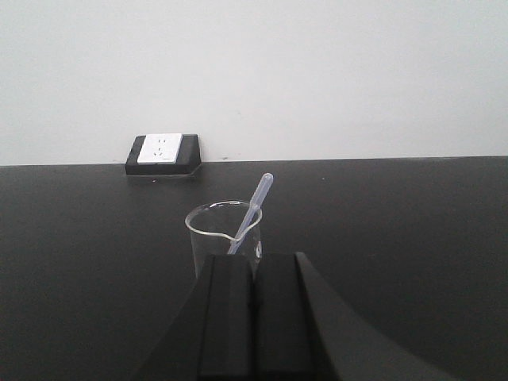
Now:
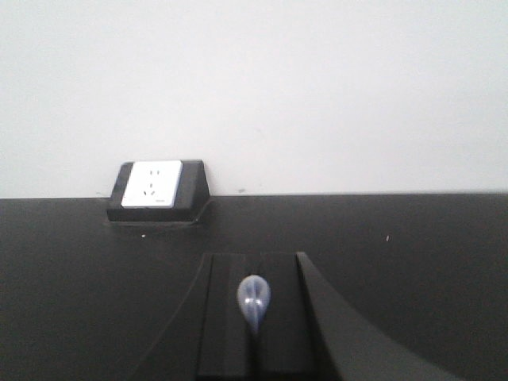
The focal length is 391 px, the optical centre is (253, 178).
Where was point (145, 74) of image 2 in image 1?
[159, 69]
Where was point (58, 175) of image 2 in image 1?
[84, 145]
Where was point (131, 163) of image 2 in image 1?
[144, 136]
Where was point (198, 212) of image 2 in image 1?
[193, 169]
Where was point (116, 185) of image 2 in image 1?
[132, 150]
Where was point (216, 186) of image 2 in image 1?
[206, 154]
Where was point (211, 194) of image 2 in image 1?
[202, 160]
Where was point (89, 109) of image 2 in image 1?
[114, 93]
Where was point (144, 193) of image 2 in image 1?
[154, 154]
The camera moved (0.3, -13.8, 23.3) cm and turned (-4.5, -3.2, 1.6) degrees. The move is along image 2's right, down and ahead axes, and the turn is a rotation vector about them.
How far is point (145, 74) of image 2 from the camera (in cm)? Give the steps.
Match in image 1: (159, 69)
Lens distortion: small
Corrected for the turn = (159, 69) rotated by (4.5, 3.2, -1.6) degrees = (176, 39)
Parallax in y = 39 - 74 = -35 px
Pixels from centre = 39 - 178 = -139 px
Depth = (focal length * move down - pixels from centre * move ahead) / parallax = (391 * (-13.8) - (-139) * 23.3) / (-35) = (-5395.8 - (-3238.7)) / (-35) = -2157.1 / (-35) = 61.6 cm
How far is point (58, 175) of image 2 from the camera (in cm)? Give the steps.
Match in image 1: (84, 145)
Lens distortion: small
Corrected for the turn = (84, 145) rotated by (4.5, 3.2, -1.6) degrees = (107, 119)
Parallax in y = 119 - 175 = -56 px
Pixels from centre = 119 - 178 = -59 px
Depth = (focal length * move down - pixels from centre * move ahead) / parallax = (391 * (-13.8) - (-59) * 23.3) / (-56) = (-5395.8 - (-1374.7)) / (-56) = -4021.1 / (-56) = 71.8 cm
